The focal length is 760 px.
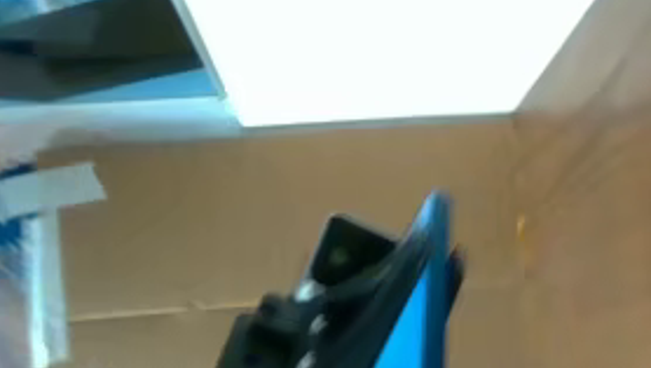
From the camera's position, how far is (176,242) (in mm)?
930

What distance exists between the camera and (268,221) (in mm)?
939

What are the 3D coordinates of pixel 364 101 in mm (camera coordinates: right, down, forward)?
(49, -98, 931)

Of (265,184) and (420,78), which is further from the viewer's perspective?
(265,184)

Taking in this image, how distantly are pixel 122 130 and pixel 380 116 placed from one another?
313 millimetres

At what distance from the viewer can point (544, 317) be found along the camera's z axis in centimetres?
85.6

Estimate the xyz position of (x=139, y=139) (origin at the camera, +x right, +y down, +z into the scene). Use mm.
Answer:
(-221, -52, 949)

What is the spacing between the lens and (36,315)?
2.981 ft

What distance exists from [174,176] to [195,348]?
0.678 ft

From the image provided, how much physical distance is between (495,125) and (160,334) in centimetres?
48.7

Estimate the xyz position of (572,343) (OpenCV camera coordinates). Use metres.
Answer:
(0.257, 0.165, 0.758)

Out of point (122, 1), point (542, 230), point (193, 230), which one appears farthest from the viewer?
point (193, 230)

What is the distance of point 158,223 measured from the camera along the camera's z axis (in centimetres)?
93.4

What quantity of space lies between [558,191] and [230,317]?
1.345ft

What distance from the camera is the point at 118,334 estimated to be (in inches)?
35.79

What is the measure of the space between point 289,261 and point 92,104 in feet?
0.988

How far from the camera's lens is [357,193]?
949 millimetres

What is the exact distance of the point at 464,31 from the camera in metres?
0.728

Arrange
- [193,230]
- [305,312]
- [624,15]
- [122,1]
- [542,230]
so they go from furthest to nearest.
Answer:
[193,230], [542,230], [122,1], [624,15], [305,312]

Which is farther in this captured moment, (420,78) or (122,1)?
(420,78)

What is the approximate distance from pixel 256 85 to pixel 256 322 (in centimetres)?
61.2

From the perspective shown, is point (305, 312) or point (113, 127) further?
point (113, 127)

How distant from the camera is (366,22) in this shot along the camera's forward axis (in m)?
0.719
